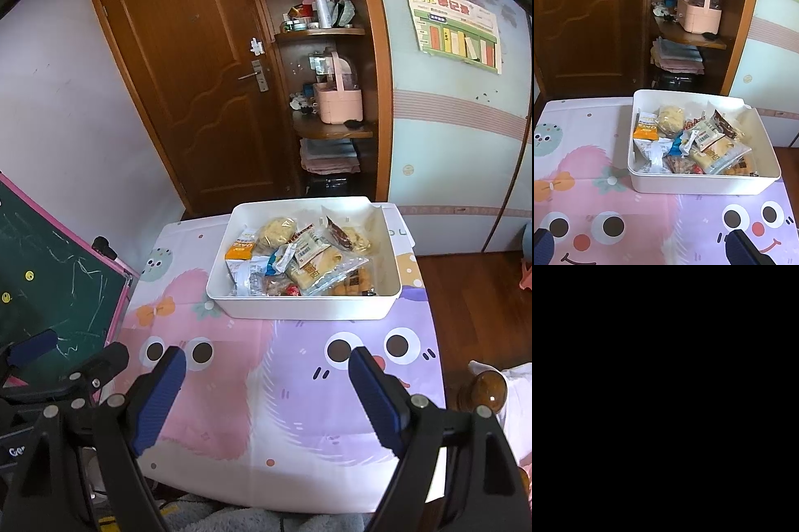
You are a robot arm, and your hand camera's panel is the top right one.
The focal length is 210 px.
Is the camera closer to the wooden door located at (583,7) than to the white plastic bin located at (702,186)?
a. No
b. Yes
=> a. No
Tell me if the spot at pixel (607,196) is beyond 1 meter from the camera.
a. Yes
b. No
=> b. No
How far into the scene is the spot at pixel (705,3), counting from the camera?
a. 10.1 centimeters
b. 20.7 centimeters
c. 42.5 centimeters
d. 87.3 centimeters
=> d. 87.3 centimeters
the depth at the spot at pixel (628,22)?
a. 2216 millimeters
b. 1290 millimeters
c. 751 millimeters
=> b. 1290 millimeters
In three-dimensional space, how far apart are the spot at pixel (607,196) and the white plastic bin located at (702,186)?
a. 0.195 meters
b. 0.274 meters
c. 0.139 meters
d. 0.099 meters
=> a. 0.195 meters
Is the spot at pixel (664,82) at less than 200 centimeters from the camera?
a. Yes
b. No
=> a. Yes
